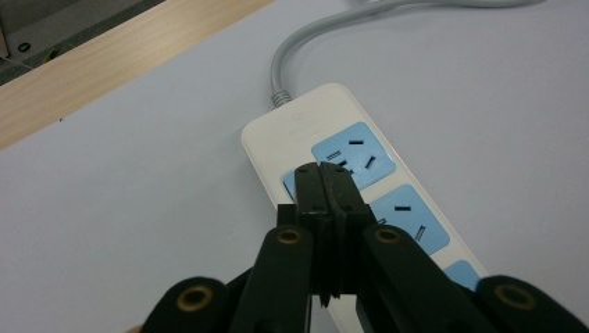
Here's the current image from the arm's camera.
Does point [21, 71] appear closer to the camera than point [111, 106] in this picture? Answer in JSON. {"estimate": false}
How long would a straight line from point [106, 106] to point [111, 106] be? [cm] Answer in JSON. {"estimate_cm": 0.5}
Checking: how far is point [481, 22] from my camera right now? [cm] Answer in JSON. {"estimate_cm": 22.6}
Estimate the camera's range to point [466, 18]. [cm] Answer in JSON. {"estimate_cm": 22.8}
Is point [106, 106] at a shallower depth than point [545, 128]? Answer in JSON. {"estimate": false}
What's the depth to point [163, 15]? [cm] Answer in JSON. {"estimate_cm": 29.8}
